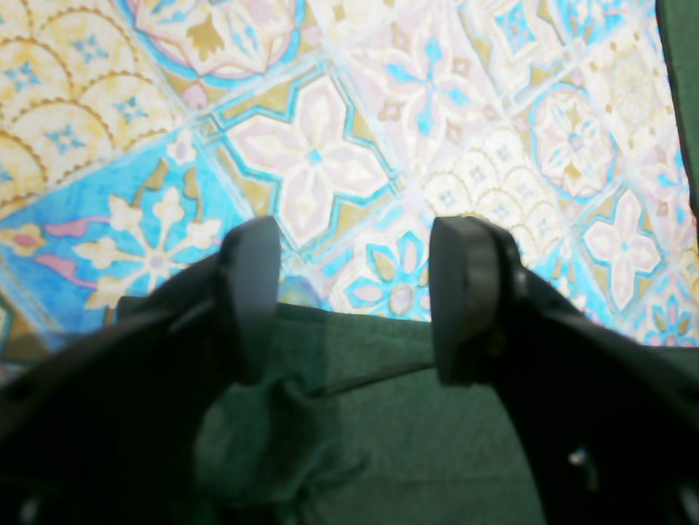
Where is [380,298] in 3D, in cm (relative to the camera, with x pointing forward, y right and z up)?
(21.2, 1.7, -1.9)

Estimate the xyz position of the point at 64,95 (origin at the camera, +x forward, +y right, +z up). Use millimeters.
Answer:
(170, -119, 70)

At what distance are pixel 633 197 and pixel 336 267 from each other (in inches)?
9.95

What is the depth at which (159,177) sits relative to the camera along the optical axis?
7.11 inches

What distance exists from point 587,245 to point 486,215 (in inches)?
3.60

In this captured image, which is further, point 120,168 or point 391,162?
point 391,162

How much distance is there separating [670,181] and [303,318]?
13.01 inches

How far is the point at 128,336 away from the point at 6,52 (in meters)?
0.169

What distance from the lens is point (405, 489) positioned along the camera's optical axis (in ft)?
0.586

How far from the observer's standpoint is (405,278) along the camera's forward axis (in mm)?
218

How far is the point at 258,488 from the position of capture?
0.156m

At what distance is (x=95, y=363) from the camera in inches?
2.46

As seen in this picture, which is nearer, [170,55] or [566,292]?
[170,55]

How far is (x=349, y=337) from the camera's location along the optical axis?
20.0 centimetres

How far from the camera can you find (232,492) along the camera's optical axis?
0.507ft

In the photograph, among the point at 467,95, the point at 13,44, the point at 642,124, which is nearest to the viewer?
the point at 13,44

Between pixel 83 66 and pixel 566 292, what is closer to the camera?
pixel 83 66

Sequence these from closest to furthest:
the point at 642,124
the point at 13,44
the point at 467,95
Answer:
the point at 13,44 < the point at 467,95 < the point at 642,124

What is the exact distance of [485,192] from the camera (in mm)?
246

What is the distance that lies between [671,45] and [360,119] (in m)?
0.321

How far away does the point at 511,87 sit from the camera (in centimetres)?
26.2

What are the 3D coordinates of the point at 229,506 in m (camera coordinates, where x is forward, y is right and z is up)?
(0.155, -0.046, -0.095)

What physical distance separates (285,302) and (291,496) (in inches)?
3.26
